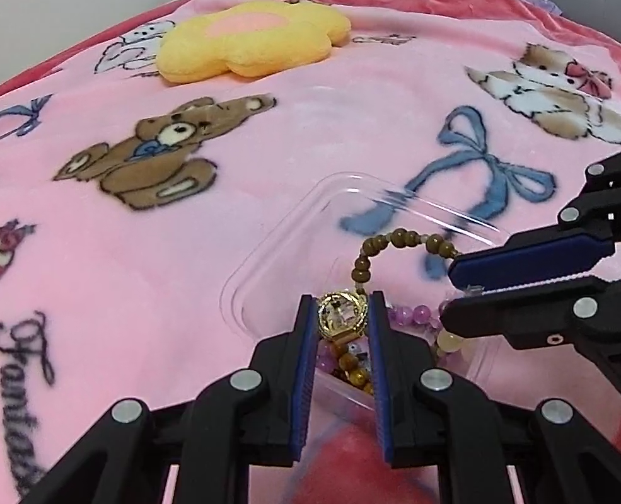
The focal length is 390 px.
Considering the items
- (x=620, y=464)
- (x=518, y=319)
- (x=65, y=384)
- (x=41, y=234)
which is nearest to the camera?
(x=620, y=464)

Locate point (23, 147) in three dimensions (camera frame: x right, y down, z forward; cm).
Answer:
(-38.5, -12.5, 39.4)

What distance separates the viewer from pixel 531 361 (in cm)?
17.7

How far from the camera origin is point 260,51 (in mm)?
452

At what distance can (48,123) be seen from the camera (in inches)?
17.29

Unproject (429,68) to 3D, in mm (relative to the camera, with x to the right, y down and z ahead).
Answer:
(135, -210, 396)

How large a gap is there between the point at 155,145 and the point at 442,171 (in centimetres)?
27.3

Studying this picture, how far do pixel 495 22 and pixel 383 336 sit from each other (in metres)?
0.665

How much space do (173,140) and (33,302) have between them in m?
0.213

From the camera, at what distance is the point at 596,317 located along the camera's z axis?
81 mm

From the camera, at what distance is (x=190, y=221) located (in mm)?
272

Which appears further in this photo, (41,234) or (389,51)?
(389,51)

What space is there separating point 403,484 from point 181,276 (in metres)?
0.174

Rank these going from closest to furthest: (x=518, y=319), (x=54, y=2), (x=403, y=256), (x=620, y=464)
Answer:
(x=620, y=464), (x=518, y=319), (x=403, y=256), (x=54, y=2)

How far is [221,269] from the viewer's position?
0.787 feet

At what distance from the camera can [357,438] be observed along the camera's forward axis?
16.4 centimetres

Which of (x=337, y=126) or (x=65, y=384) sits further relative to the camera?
(x=337, y=126)

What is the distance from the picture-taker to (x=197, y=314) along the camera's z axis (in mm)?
217

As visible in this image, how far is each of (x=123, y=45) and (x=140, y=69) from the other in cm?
19.8

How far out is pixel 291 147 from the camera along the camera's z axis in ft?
1.092

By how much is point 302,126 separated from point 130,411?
0.325 m

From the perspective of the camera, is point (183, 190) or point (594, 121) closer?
point (183, 190)

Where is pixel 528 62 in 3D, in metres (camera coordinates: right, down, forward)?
(0.317, -0.276, 0.453)
